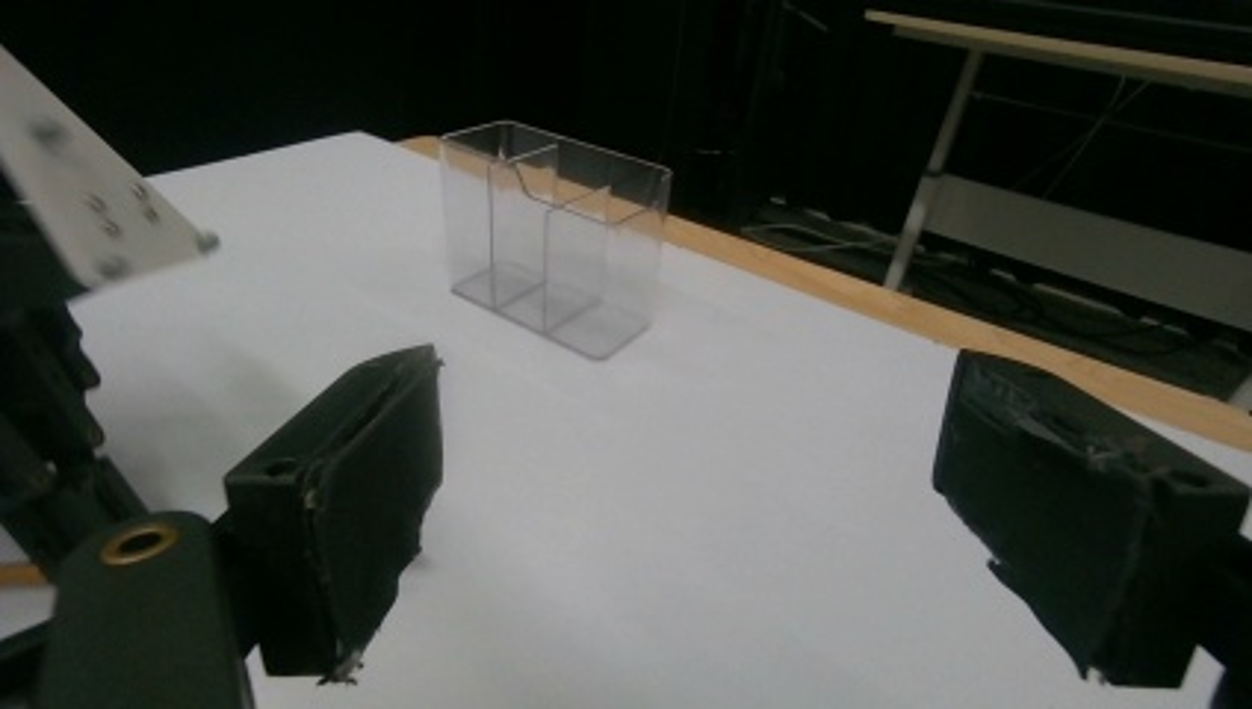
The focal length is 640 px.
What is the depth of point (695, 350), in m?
0.395
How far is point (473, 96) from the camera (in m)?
1.548
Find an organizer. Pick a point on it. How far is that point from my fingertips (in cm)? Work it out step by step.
Where the fingertips would meet: pixel (675, 391), depth ≈ 11.2 cm
Organizer: pixel (571, 276), depth ≈ 35.4 cm
Ahead = object depth - fingertip depth = 35.4 - 11.2 = 24.2 cm
Right of the fingertips ≈ -3.8 cm
Down from the fingertips ≈ -4.9 cm
Distance = √(ahead² + right² + down²) = √(24.2² + (-3.8)² + (-4.9)²) = 25.0 cm
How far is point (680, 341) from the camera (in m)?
0.402
